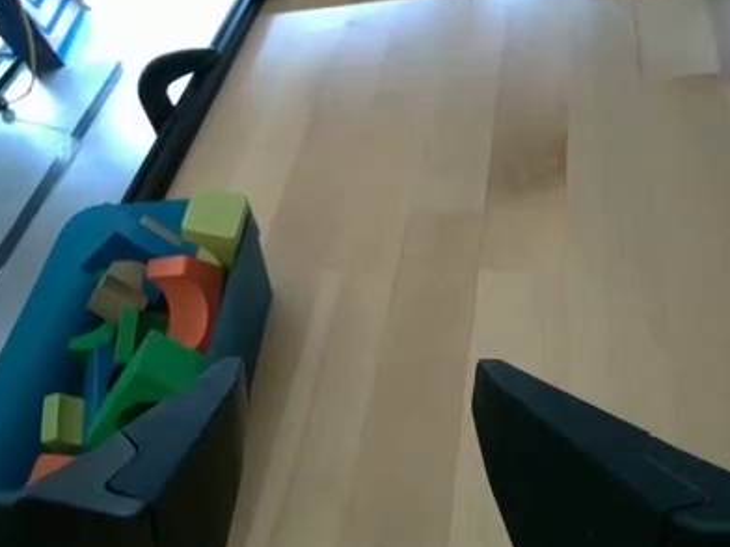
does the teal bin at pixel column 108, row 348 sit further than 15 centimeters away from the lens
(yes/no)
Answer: yes
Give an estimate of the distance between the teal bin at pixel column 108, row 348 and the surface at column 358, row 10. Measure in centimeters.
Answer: That's roughly 40.3 centimeters.
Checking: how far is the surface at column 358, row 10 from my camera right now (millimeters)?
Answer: Maybe 574 millimeters.
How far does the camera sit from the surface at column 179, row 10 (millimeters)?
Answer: The surface at column 179, row 10 sits about 2678 millimeters away.
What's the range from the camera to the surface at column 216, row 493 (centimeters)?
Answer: Close to 8.1 centimeters.
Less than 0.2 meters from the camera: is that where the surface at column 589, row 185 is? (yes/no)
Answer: no
